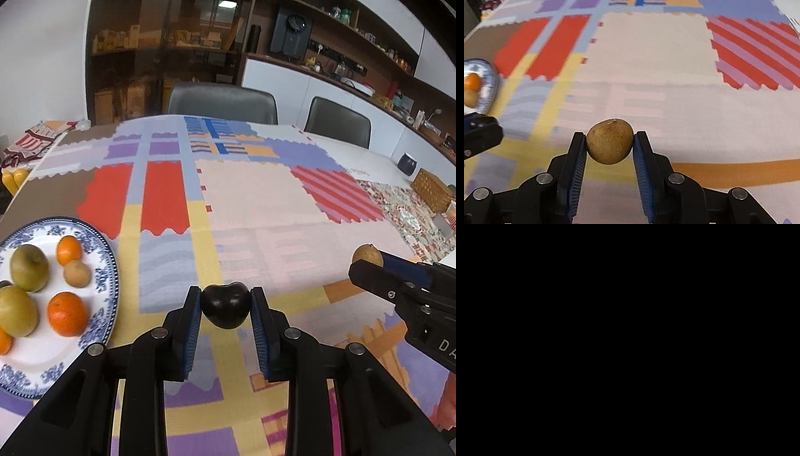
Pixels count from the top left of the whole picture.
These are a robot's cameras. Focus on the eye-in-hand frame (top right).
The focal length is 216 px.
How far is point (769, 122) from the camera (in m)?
0.189
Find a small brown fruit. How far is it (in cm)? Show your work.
Position in the image: (609, 145)
Endpoints: (586, 142), (633, 142)
Span in the image = 633 - 586 = 47 px
Actual span: about 2.5 cm
Depth = focal length * actual span / span in the image = 216 * 2.5 / 47 = 11.5 cm
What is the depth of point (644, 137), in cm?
10.8
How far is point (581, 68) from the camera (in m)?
0.297
